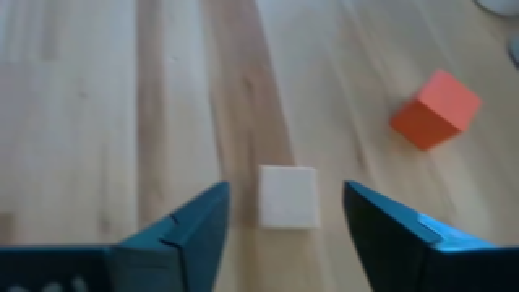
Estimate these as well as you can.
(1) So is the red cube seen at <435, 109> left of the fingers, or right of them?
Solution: right
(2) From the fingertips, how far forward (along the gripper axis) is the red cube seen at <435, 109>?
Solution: around 0.046m
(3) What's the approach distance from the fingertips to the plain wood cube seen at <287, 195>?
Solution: around 0.020m
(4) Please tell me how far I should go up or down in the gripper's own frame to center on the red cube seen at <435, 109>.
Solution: up 0.025m
